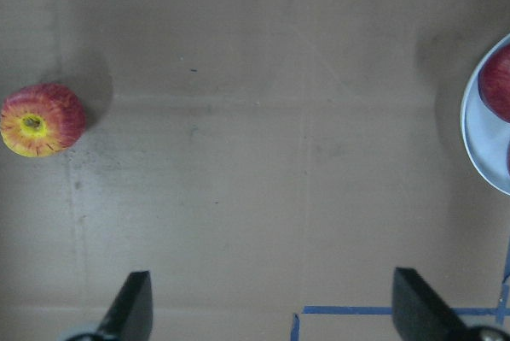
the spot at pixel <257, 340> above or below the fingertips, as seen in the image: below
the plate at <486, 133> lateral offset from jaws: 0.238 m right
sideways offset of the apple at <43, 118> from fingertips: 0.187 m left
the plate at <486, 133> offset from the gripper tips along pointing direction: 0.252 m
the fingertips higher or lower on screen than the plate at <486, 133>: lower
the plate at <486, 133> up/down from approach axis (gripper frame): 0.036 m up
